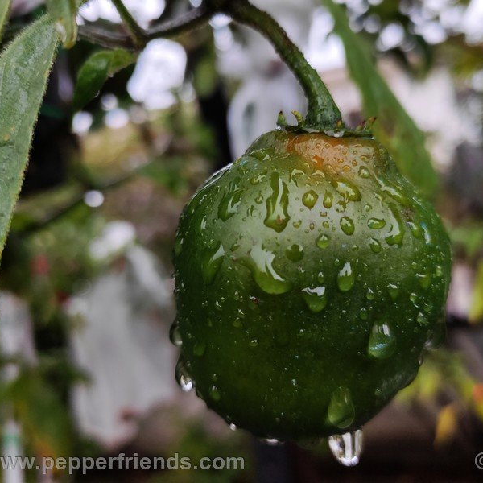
I want to know how far the wet leaf at (99, 73) is from the camera. Report lengths in cm.
16.5
Edge to edge, how wide is the unripe rocoto fruit at (307, 285) in cm?
4.4
Tell me the distance between the wet leaf at (99, 73) and the unripe rocoto fruit at (307, 285). Report lengths in cm.
5.1
